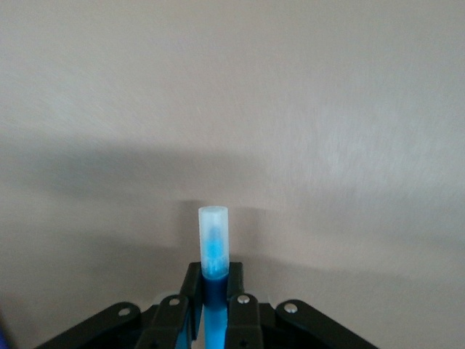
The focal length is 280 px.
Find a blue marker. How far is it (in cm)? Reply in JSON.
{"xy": [212, 216], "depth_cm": 14.1}
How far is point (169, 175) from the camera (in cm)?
18.2
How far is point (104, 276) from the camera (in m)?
0.19
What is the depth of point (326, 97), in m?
0.18
